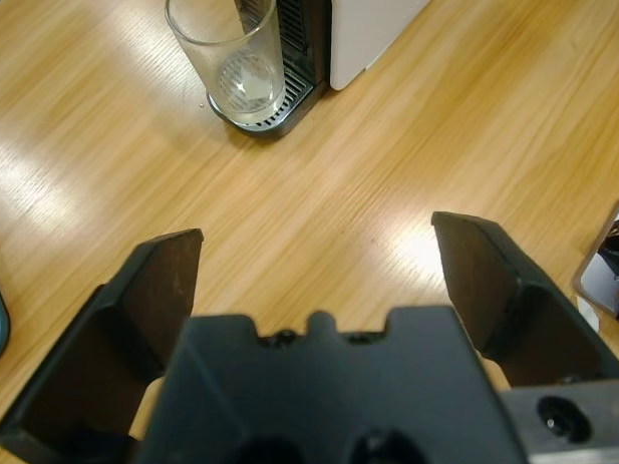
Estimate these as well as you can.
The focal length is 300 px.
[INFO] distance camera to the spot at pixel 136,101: 311 millimeters.
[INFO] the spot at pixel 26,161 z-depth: 298 millimeters.
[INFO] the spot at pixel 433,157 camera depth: 286 millimeters.
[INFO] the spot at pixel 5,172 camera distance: 295 millimeters.
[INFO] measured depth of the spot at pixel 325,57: 260 millimeters.
